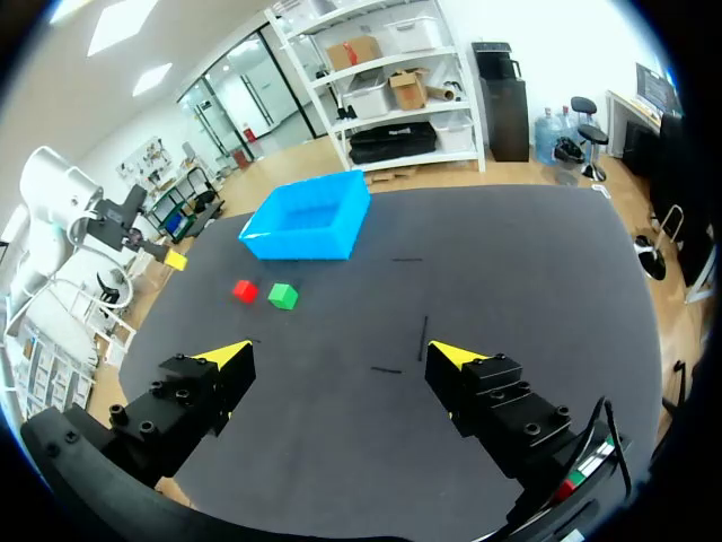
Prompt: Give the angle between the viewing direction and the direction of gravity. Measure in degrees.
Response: 43

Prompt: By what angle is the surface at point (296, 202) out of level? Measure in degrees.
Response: 83

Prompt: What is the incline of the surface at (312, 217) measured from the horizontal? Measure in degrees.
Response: 2

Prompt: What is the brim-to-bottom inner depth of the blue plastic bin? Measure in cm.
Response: 7.0

